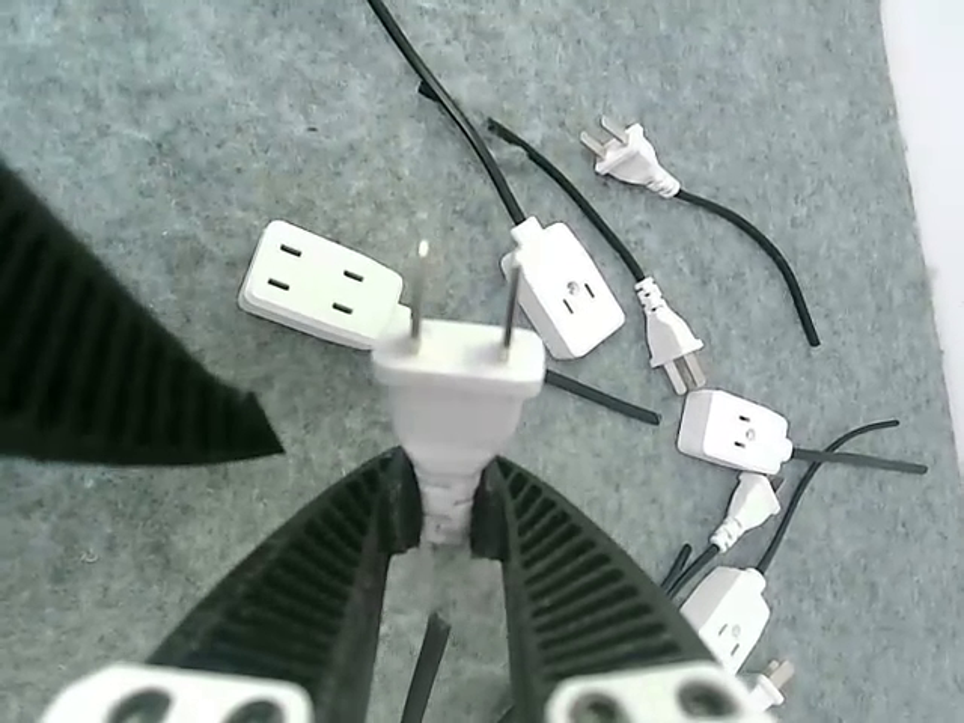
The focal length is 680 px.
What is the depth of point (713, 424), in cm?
29.8
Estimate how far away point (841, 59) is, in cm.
38.1
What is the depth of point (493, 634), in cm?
26.6
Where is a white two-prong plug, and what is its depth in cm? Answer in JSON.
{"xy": [460, 380], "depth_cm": 10.3}
